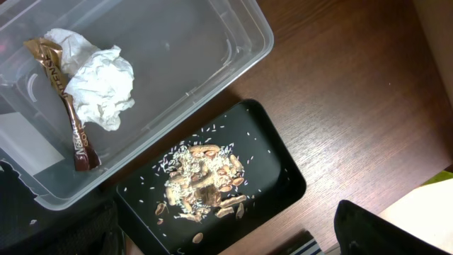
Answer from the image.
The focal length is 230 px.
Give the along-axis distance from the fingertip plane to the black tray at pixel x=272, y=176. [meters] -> 0.256 meters
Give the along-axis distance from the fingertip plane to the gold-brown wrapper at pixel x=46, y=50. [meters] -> 0.210 meters
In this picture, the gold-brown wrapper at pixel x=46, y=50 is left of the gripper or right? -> Left
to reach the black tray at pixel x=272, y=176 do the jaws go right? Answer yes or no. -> Yes
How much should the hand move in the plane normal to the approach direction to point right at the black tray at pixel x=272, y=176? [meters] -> 0.082 meters right, then 0.172 meters down
